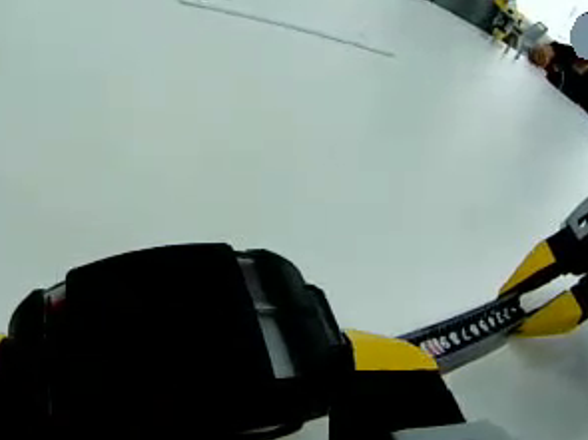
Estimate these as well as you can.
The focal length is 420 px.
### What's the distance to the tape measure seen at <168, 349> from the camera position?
That's 7.4 centimetres.

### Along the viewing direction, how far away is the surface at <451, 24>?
That's 108.0 centimetres.

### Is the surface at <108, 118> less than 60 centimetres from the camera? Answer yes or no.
Yes

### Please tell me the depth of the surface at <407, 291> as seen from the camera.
Somewhere near 24.6 centimetres.

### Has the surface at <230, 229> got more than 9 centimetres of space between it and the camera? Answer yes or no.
Yes

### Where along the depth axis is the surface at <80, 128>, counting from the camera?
The surface at <80, 128> sits about 20.8 centimetres away.

